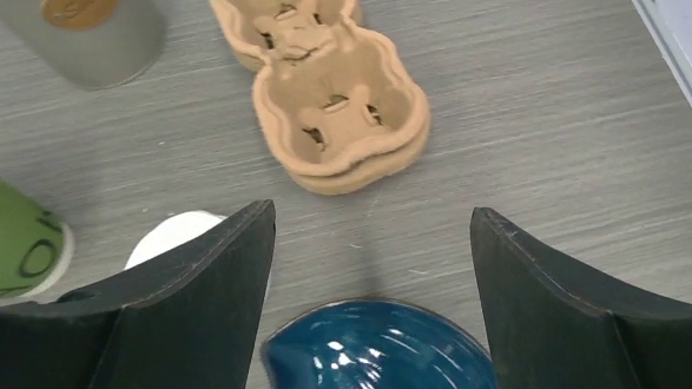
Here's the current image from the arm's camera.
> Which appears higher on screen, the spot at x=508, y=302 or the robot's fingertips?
In the photo, the robot's fingertips appear higher than the spot at x=508, y=302.
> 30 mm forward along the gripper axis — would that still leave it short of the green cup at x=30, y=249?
Yep.
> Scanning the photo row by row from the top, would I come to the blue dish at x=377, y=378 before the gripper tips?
Nope.
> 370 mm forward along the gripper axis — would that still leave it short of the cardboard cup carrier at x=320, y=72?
Nope.
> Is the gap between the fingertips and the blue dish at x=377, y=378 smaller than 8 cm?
Nope.
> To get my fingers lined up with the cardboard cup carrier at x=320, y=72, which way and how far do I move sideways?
Best guess: 1.6 in left.
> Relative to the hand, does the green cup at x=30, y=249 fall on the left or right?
Easy: left.
